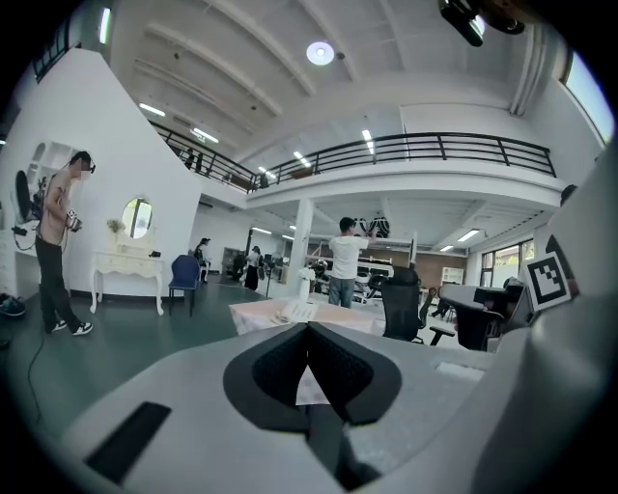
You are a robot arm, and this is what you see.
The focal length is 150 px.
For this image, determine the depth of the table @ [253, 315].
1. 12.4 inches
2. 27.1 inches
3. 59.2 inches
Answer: 2
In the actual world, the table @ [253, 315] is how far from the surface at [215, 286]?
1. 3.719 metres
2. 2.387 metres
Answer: 1
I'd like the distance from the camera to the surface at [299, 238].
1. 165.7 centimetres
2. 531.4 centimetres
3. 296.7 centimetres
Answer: 3
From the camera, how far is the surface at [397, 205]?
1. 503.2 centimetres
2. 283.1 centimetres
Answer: 2
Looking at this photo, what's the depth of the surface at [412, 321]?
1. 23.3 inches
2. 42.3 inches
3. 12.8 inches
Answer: 2
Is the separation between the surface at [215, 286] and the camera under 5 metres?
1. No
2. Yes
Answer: 2
